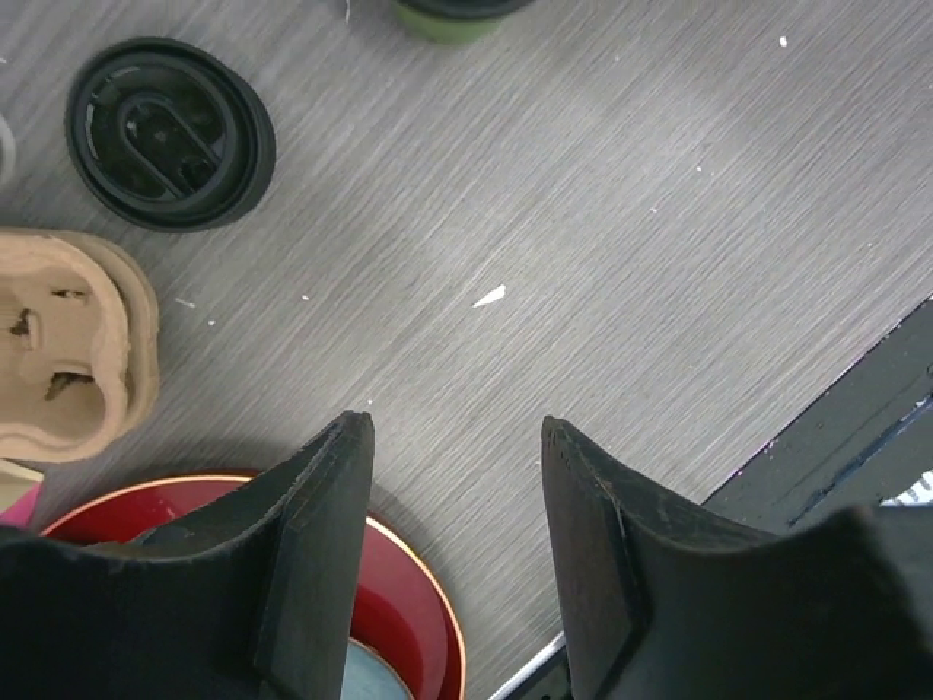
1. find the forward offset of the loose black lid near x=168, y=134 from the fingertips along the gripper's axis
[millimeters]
About 165mm along the axis.
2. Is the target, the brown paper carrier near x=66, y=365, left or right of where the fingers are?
For the brown paper carrier near x=66, y=365, it's left.
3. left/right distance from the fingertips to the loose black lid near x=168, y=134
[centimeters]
For the loose black lid near x=168, y=134: 13cm to the left.
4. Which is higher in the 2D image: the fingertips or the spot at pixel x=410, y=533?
The fingertips are higher in the 2D image.
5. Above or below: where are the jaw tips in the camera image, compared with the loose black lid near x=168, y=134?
The jaw tips appear below the loose black lid near x=168, y=134 in the camera image.
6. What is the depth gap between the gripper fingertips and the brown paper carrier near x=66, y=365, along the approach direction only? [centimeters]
Something like 10cm.
